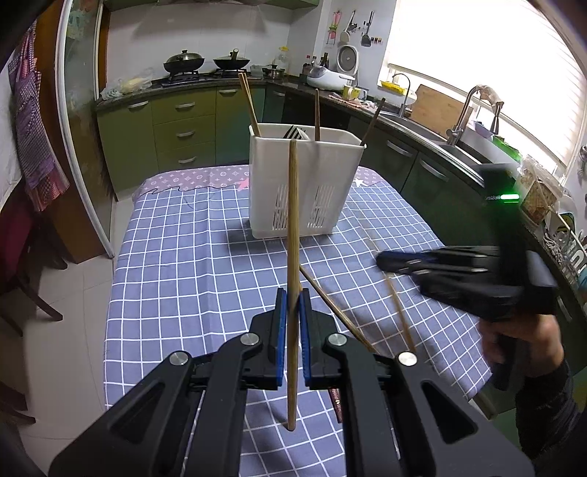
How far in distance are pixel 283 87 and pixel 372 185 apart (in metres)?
1.238

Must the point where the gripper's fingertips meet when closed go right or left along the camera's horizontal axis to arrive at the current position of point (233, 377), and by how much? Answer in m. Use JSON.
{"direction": "left", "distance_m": 0.018}

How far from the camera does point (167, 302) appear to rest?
242mm

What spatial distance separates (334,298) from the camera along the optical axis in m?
0.286

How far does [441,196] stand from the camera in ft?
2.399

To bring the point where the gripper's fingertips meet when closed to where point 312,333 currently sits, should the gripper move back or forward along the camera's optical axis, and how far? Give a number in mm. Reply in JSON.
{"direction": "back", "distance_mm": 44}

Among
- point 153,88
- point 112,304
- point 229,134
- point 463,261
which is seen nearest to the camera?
point 463,261

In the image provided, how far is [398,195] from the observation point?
20.46 inches

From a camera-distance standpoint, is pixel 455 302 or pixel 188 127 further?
pixel 188 127

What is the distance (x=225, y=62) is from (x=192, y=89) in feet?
1.344

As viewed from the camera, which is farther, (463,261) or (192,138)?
(192,138)

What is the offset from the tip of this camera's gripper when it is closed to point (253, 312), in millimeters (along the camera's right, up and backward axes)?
(-45, -51, -126)

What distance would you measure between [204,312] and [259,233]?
0.142m

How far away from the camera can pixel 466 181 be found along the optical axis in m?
0.617

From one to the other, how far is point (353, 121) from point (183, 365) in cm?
116.6

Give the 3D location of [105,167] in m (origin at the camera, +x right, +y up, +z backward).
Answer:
(-1.395, 0.543, -1.195)

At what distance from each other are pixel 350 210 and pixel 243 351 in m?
0.396

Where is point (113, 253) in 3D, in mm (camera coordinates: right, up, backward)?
(-1081, -79, -1056)

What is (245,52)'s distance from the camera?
1557 mm

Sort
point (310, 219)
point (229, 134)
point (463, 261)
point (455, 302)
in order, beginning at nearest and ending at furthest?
1. point (455, 302)
2. point (463, 261)
3. point (310, 219)
4. point (229, 134)

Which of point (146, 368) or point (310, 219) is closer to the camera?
point (146, 368)

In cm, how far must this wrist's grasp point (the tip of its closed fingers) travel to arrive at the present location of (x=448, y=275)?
11.9

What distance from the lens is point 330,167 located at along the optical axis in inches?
10.73

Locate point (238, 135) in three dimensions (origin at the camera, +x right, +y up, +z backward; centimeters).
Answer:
(-43.2, 85.3, -166.6)

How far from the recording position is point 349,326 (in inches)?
10.19

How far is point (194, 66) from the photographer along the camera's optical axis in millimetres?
1207

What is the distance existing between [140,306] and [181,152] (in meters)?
1.605
